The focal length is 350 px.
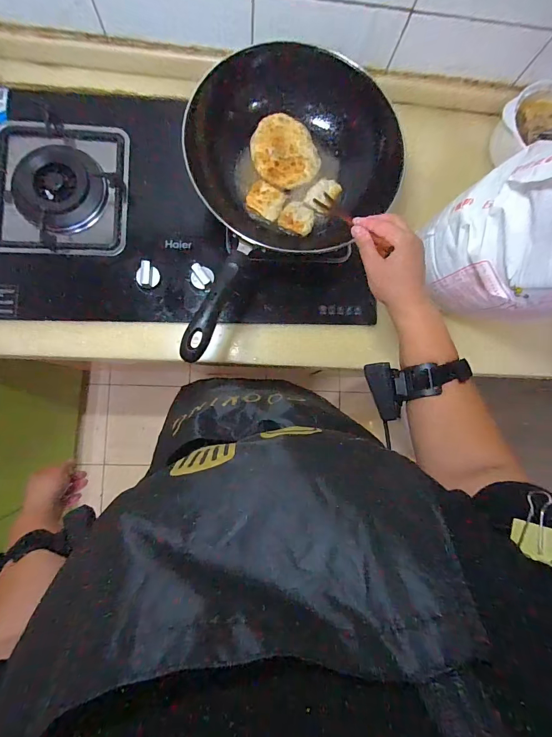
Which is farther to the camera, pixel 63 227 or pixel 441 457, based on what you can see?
pixel 63 227

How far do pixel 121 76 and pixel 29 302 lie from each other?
1.513 feet

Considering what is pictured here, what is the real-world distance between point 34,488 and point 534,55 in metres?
1.10

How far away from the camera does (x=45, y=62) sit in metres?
0.63

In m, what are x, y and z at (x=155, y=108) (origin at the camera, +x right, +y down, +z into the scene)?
(-0.211, -0.454, 0.604)

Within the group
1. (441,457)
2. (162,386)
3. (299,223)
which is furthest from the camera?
(162,386)

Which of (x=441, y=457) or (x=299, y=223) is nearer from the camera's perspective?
(x=441, y=457)

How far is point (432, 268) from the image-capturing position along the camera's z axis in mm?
563

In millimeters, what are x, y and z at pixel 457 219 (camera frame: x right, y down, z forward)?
(258, -212, 491)

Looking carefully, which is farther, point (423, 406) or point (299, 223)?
point (299, 223)

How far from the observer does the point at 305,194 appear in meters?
0.59

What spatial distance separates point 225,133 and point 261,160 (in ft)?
0.23

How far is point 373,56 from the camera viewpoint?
0.64 m

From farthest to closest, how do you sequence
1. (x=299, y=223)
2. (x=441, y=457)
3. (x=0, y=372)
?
(x=0, y=372) > (x=299, y=223) > (x=441, y=457)

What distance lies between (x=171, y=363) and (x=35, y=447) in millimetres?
612

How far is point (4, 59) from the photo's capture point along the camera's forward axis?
617 millimetres

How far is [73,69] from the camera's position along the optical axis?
644mm

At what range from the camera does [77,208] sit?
0.60m

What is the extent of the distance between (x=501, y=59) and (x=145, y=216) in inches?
28.68

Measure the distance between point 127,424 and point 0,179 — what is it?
0.93m

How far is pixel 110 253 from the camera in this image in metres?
0.60

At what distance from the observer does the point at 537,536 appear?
19.9 centimetres

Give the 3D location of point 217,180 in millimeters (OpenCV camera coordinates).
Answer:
(-92, -298, 547)
